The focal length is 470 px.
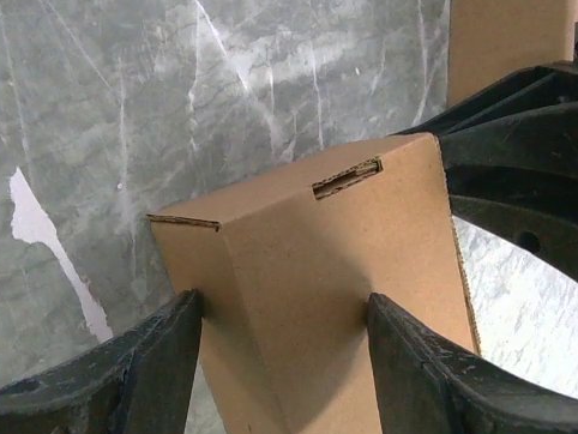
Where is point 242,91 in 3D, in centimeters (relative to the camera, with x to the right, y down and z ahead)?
(-1.7, -4.7, 17.9)

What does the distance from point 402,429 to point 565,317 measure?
0.33 meters

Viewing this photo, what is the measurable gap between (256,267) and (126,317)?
0.06 meters

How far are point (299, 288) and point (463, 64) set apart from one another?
0.598 ft

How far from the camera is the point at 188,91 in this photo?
0.17 metres

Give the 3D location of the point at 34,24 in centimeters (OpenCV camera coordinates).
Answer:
(-7.3, -5.5, 13.6)

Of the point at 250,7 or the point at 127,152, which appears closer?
the point at 127,152

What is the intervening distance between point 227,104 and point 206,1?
0.04 meters

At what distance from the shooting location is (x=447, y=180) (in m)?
0.18

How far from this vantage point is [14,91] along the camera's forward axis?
0.435ft

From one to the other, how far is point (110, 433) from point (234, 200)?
7.7 cm

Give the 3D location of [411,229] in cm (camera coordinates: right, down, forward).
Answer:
(4.2, 0.4, 16.0)

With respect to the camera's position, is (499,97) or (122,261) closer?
(122,261)

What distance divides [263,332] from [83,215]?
0.222 ft

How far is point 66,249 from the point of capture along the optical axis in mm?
141

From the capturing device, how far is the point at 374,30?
0.732ft

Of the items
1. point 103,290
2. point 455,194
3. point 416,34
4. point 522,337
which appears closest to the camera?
point 103,290

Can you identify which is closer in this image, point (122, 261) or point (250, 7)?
point (122, 261)

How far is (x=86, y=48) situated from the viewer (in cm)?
14.5

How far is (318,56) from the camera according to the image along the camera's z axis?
0.20 m

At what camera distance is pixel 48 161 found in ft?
0.45

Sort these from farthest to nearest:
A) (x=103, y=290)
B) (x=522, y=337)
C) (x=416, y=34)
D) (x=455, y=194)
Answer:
(x=522, y=337) → (x=416, y=34) → (x=455, y=194) → (x=103, y=290)

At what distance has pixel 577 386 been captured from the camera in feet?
1.29
